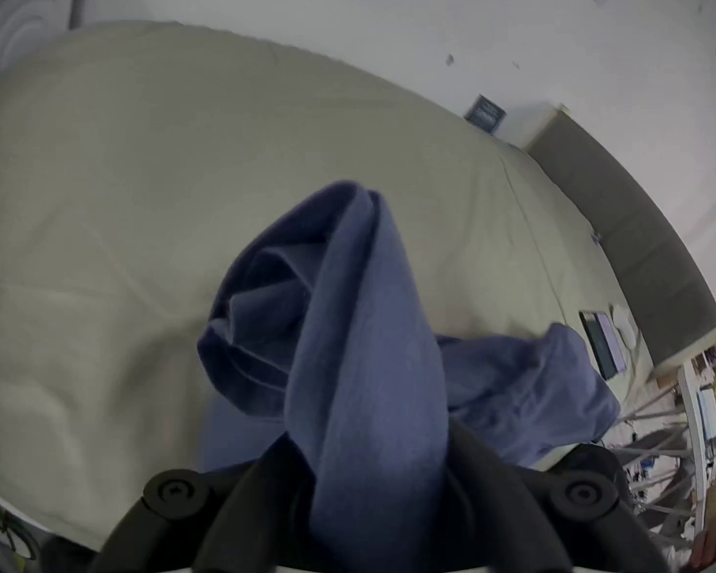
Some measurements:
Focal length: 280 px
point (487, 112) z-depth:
1.02m
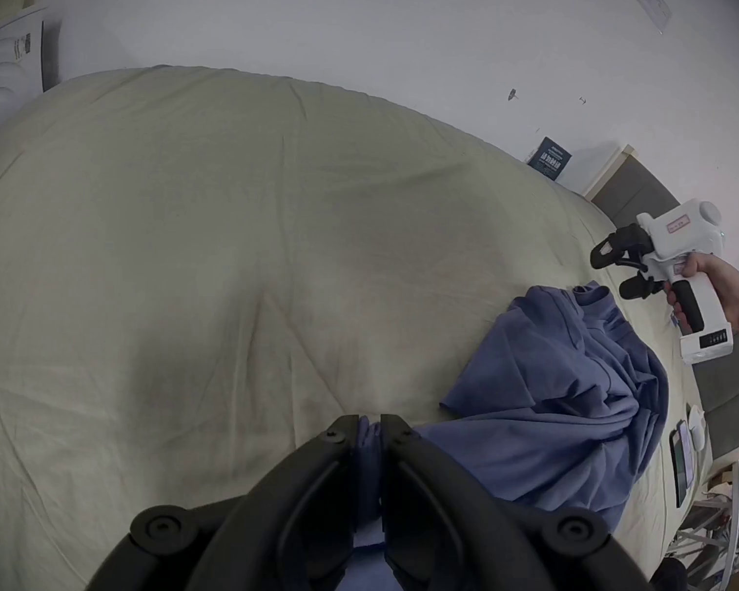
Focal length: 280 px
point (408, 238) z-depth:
0.26m
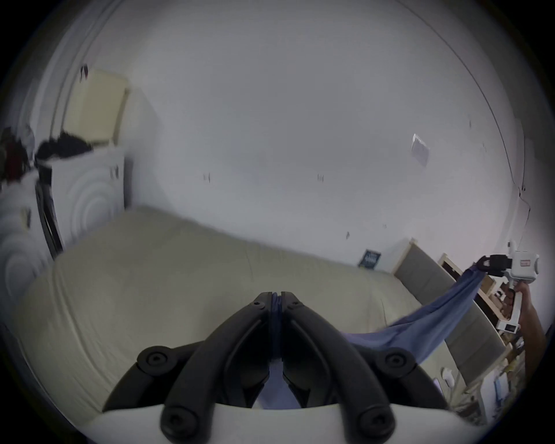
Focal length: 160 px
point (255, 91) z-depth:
0.73m
